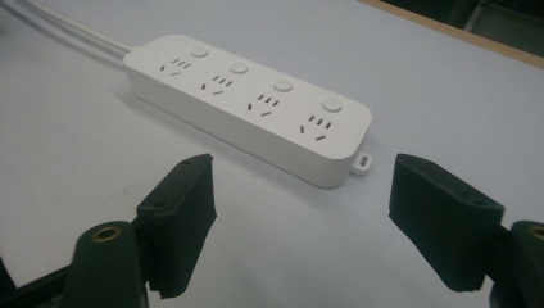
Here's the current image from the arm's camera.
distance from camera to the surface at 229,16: 36.7 cm.
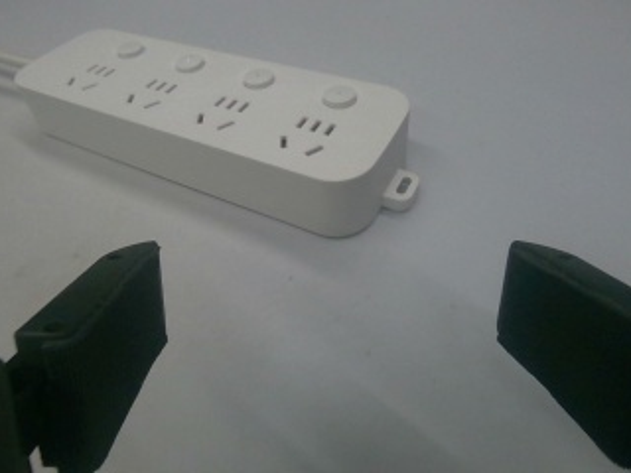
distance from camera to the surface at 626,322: 7.1 cm.
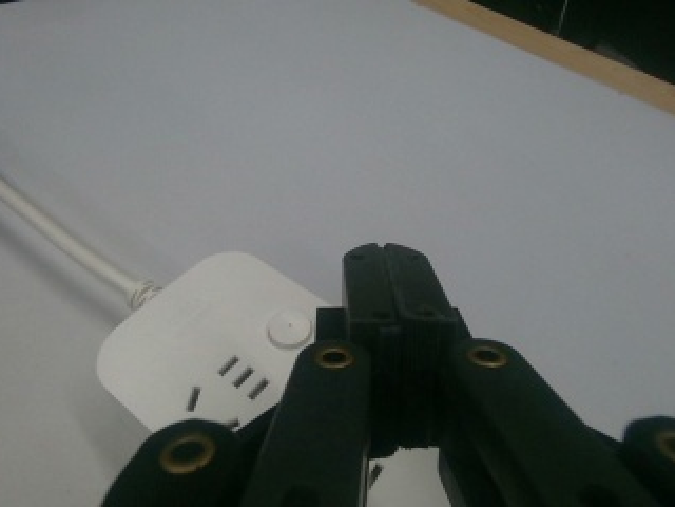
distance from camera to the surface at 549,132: 30.1 cm.
